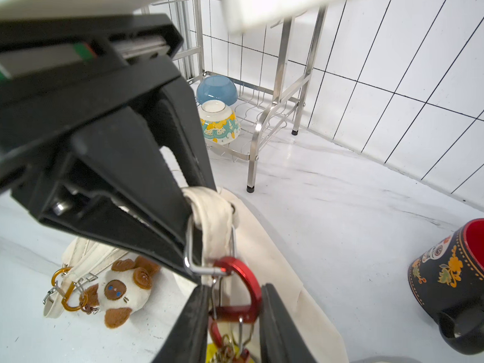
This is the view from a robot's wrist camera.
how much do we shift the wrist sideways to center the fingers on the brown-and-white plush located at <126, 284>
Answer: Should be 139 mm to the left.
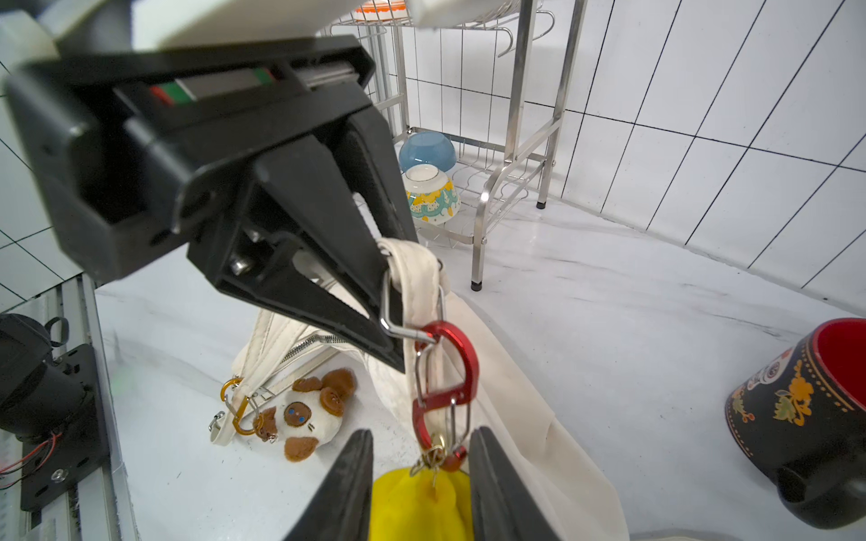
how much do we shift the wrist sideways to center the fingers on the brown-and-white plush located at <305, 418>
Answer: Should be 112 mm to the left.
